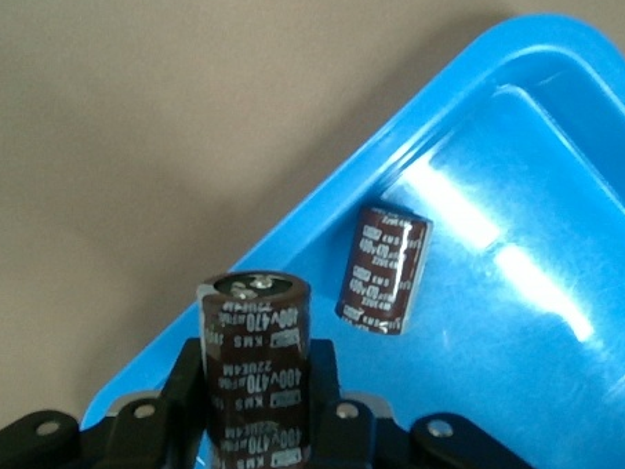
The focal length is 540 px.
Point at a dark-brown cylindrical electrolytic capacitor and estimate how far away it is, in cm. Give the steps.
Pixel: (254, 312)
Endpoints: (209, 393), (307, 390)
Span in pixels = √((307 − 209)² + (393 − 390)²) = 98 px
Physical span ≈ 2.4 cm
Depth = focal length × physical span ÷ span in pixels = 540 × 2.4 ÷ 98 = 13.2 cm
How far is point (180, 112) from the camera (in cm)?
22.3
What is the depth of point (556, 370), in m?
0.24
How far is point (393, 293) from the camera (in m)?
0.20
